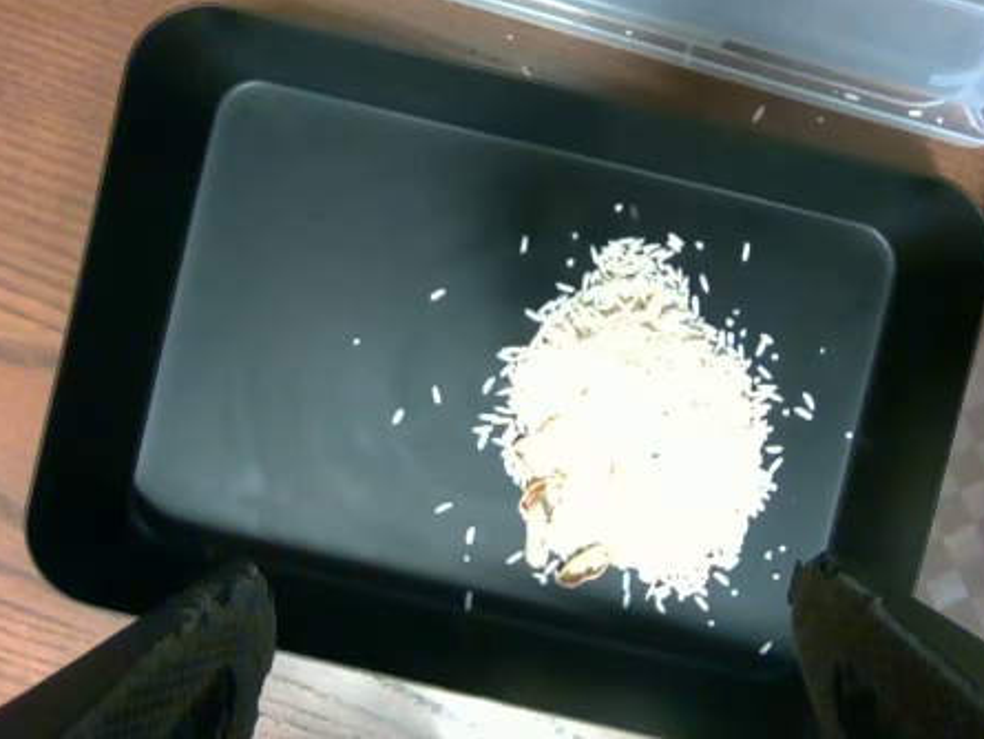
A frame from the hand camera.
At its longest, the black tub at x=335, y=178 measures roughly 27.3 cm.
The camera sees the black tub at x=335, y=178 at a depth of 25.2 cm.
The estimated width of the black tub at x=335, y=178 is 19.1 cm.
